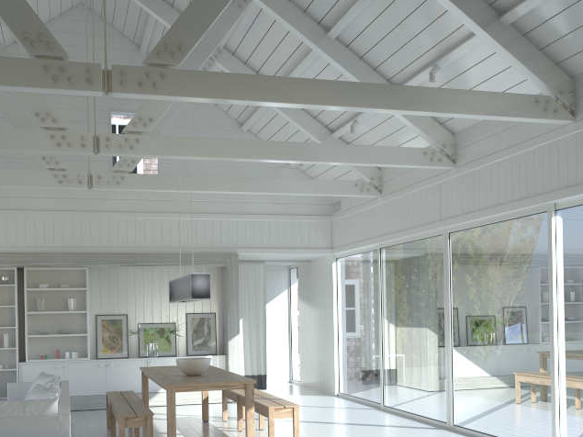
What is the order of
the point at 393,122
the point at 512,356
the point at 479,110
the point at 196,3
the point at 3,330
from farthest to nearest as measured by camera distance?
the point at 3,330, the point at 393,122, the point at 512,356, the point at 479,110, the point at 196,3

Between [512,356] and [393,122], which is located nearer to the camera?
[512,356]

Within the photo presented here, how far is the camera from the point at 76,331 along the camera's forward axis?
42.6 feet

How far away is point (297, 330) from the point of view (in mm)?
17005

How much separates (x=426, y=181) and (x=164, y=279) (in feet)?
16.8

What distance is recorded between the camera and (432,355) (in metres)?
9.93

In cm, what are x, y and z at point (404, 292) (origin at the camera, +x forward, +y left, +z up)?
(1085, -153, -100)

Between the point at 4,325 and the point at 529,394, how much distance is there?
27.0 ft

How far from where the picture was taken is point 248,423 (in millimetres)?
7985

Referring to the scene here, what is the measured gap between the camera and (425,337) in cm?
1016

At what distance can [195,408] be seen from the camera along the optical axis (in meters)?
12.2

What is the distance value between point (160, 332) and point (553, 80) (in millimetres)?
8061

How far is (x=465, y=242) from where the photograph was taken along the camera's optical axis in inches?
363

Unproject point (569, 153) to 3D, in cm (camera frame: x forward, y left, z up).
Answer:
(728, -250, 58)

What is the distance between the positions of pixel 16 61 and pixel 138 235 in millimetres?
7100

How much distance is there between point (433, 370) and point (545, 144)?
11.4 ft

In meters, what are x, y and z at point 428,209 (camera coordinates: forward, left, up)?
(10.12, -1.71, 0.10)

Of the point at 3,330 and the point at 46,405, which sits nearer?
the point at 46,405

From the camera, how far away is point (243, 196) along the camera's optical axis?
531 inches

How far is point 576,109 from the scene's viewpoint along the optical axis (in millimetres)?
7204

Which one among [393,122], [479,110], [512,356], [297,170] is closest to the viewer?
[479,110]

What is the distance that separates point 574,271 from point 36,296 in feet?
28.6

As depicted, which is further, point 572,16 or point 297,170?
point 297,170
